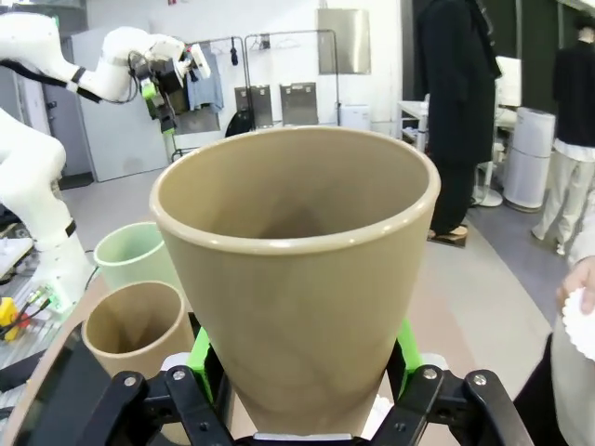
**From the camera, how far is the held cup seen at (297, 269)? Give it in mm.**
It's 62 millimeters away.

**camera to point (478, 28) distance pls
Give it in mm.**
I'd estimate 1445 millimeters.

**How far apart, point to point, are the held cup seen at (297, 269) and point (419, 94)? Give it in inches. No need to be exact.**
Just about 168 inches.

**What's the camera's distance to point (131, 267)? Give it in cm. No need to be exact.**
It's 29 centimeters away.

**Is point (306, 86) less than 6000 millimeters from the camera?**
yes

